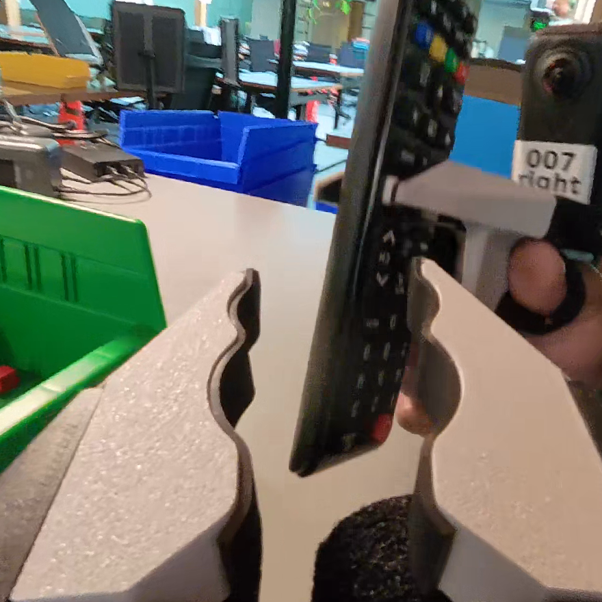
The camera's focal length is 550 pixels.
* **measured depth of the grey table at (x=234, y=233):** 59.0 cm
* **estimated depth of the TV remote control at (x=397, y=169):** 15.4 cm
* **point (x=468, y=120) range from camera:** 83.1 cm
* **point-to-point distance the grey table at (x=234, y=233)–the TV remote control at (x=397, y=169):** 44.7 cm
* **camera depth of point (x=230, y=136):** 109.5 cm
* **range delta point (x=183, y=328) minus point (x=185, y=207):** -54.6 cm
